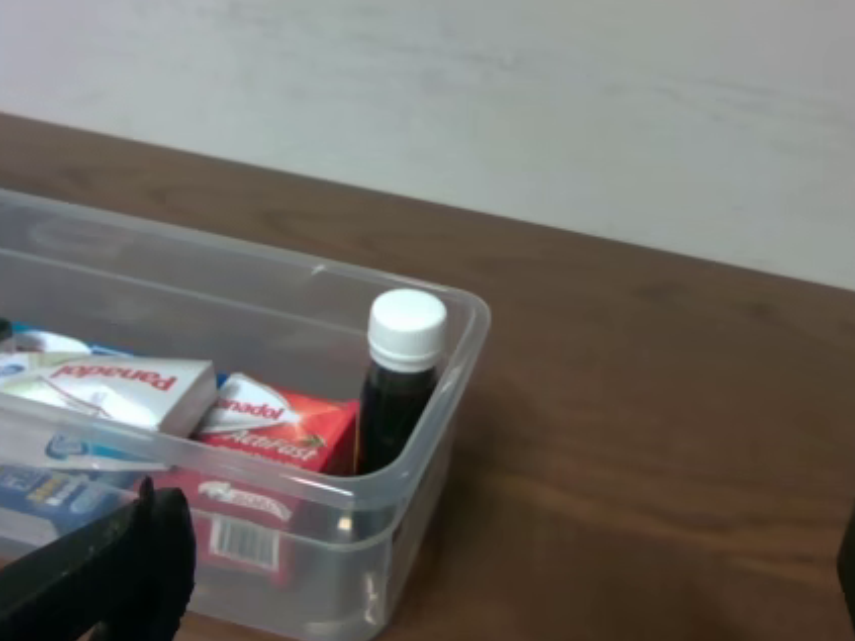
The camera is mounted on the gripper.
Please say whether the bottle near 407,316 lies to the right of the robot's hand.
nope
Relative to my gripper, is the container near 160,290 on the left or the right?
left
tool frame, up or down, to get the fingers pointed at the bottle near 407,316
down
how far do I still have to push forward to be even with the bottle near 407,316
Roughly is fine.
16 cm
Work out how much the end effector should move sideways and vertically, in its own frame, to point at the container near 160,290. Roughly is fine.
left by 19 cm, down by 6 cm
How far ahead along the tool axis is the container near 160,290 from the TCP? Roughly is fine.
24 cm
